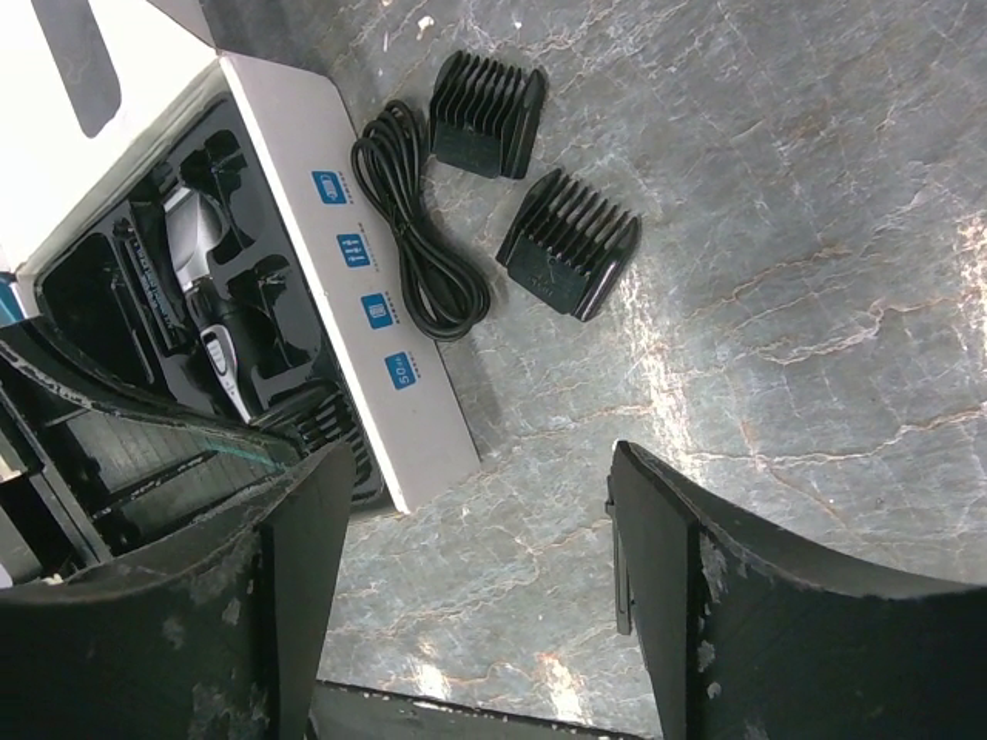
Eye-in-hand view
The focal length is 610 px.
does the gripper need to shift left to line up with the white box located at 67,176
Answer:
Yes.
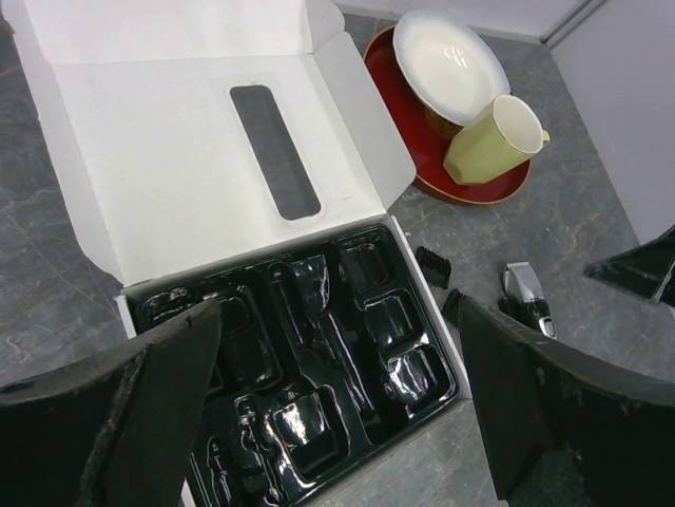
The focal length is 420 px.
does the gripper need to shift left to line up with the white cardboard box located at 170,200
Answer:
Yes.
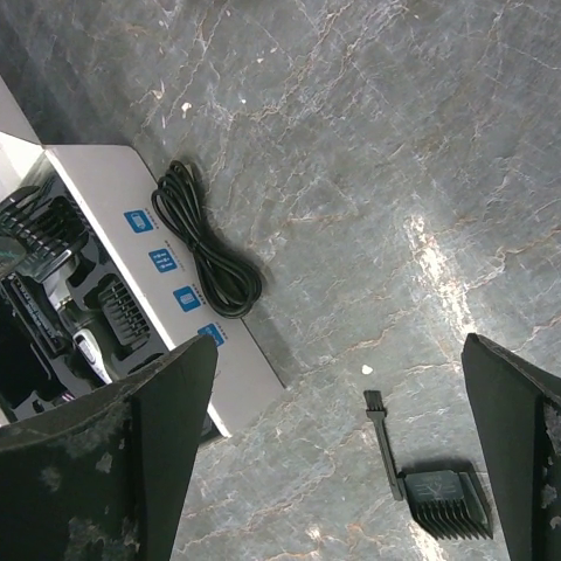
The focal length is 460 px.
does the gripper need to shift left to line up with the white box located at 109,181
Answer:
Yes.
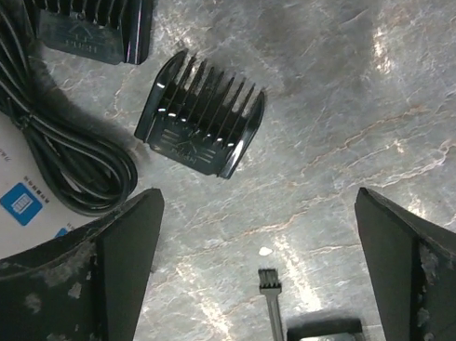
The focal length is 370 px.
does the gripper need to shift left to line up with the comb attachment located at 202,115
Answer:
Yes.
